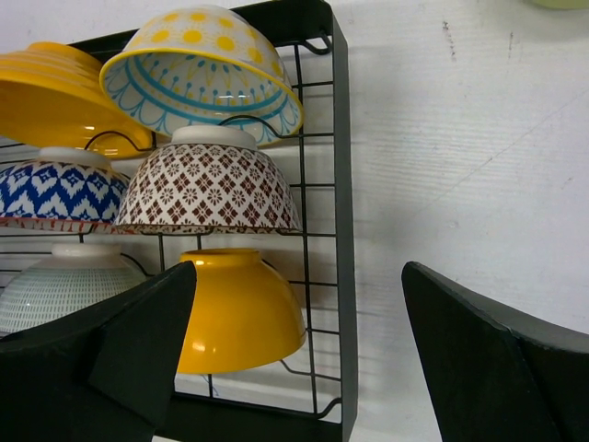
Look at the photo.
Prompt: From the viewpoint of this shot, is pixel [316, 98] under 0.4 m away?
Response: yes

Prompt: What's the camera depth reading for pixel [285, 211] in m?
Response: 0.207 m

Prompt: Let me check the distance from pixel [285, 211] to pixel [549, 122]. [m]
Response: 0.179 m

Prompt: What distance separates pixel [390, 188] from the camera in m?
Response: 0.263 m

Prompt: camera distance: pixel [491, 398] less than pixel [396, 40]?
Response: yes

